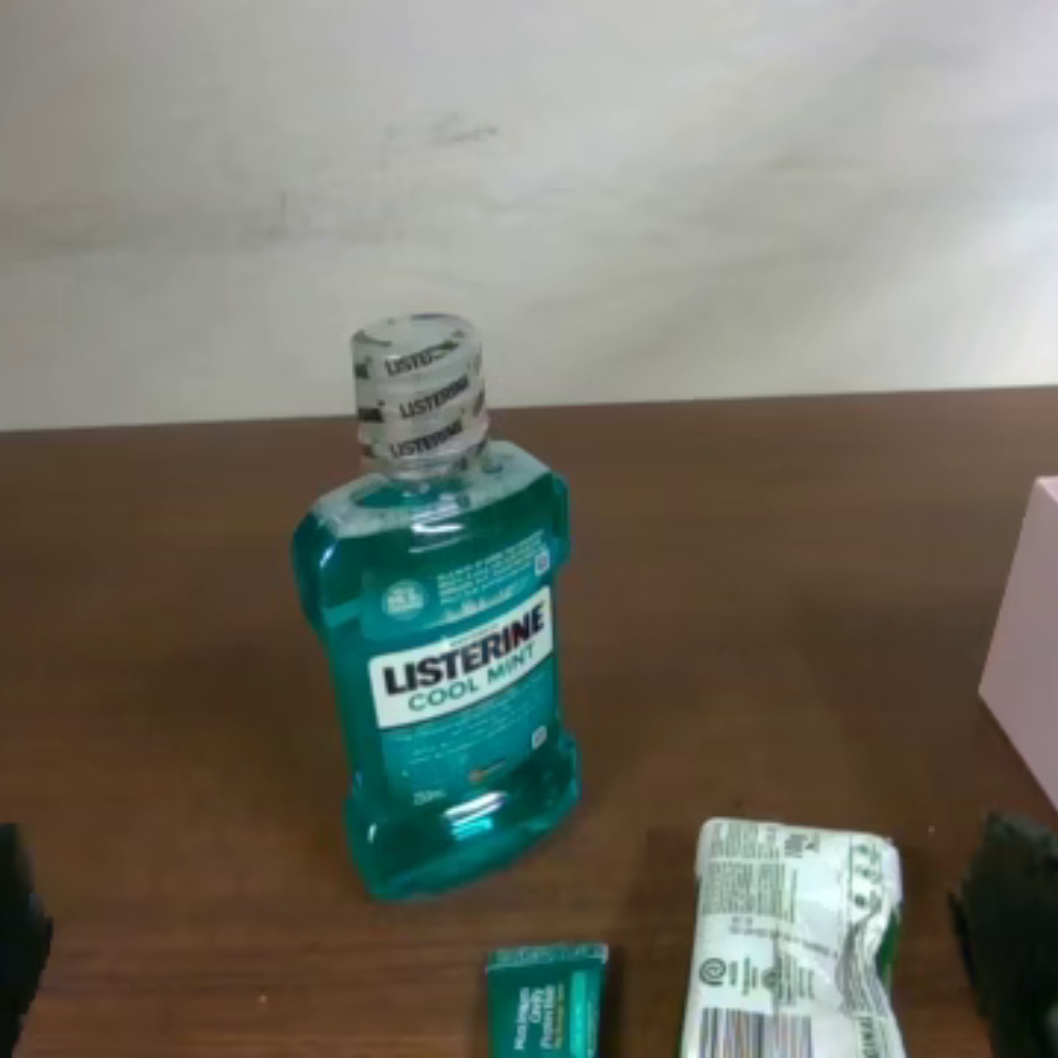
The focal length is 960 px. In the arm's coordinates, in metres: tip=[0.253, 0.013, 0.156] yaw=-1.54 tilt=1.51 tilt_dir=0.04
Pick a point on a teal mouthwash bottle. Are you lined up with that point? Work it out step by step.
Teal mouthwash bottle: at (430, 548)
Where the gripper would land if lowered straight down: below the picture
Gap right in the picture ≈ -0.022 m
Gap up in the picture ≈ 0.138 m
Picture right, in the arm's axes = (cos(yaw), sin(yaw)) = (cos(-1.54), sin(-1.54)) = (0.031, -1.000)
Picture up, in the arm's axes = (-sin(yaw), cos(yaw)) = (1.000, 0.031)
Move = gap right × picture right + gap up × picture up = -0.022 × (0.031, -1.000) + 0.138 × (1.000, 0.031) = (0.137, 0.026) m
Goal = tip + move = (0.253, 0.013) + (0.137, 0.026) = (0.390, 0.039) m
Distance to move = √(0.137² + 0.026²) = 0.139 m
Lined up (within 0.02 m)? 0.139 ≥ 0.02, so no
